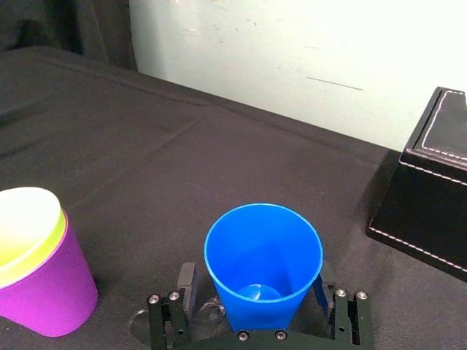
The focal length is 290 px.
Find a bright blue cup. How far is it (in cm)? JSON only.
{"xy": [263, 249], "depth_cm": 20.1}
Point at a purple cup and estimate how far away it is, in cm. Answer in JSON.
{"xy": [54, 299], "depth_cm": 16.7}
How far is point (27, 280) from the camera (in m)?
0.145
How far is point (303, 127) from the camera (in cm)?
39.4
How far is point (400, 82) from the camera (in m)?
0.534
